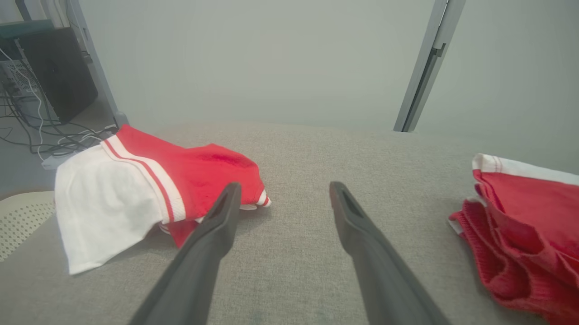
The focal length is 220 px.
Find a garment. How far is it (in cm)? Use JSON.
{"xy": [139, 182], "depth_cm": 18.6}
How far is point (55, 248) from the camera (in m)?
0.21
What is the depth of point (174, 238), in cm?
19.7
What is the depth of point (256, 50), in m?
0.63
